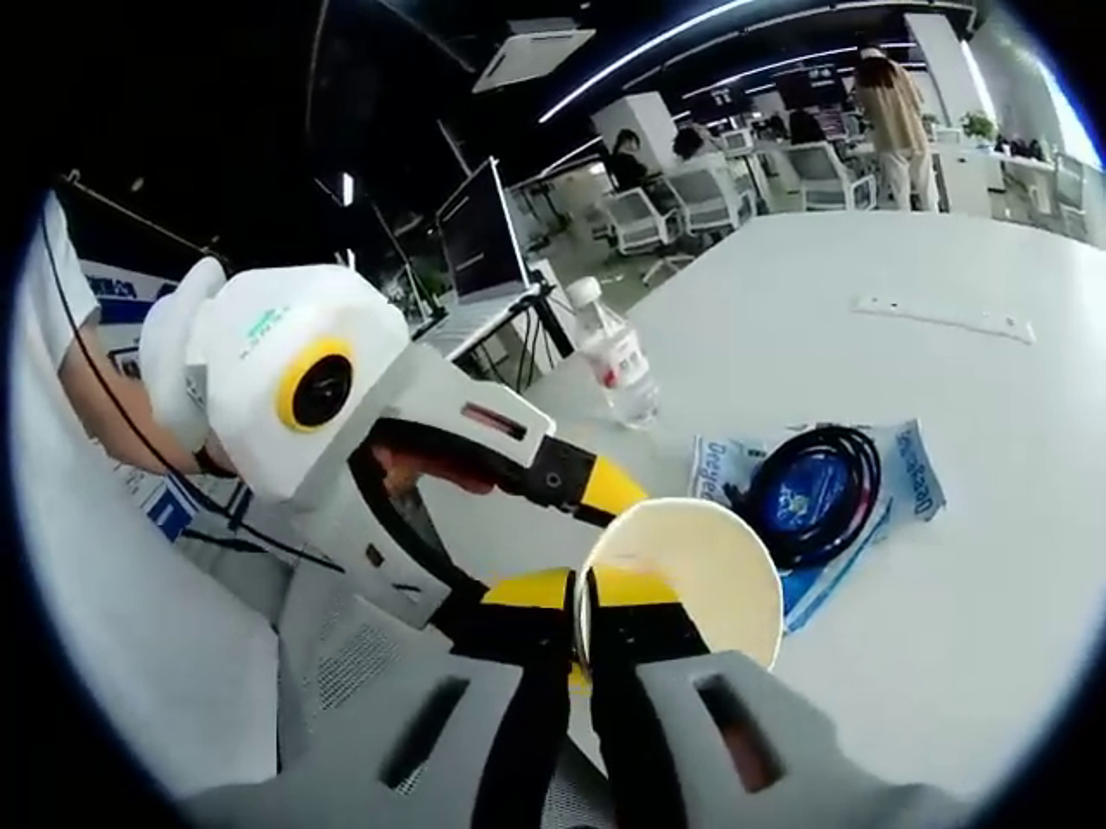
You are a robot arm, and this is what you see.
Measured across, the bottle comes to 54 millimetres.
Between the bottle and the white paper cup, the one that comes first in depth is the white paper cup.
